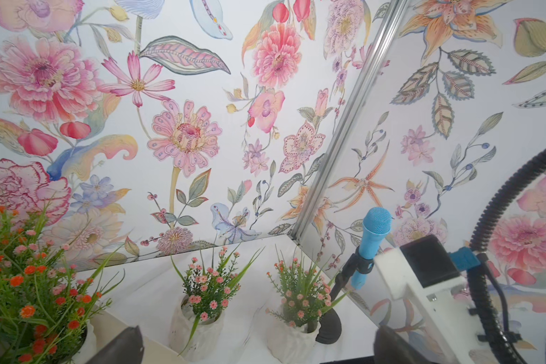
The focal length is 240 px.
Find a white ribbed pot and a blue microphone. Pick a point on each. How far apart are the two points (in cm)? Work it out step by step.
White ribbed pot: pixel (201, 346), depth: about 39.7 cm
Blue microphone: pixel (378, 218), depth: about 42.8 cm
Gap in the image plane: about 36.9 cm
Depth gap = 42.8 - 39.7 = 3.1 cm
Straight-line distance = sqrt(gap in the image plane^2 + depth gap^2) = sqrt(36.9^2 + 3.1^2) = 37.0 cm
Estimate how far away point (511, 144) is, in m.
0.476
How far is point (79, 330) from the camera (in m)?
0.270
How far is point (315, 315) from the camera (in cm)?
41.3
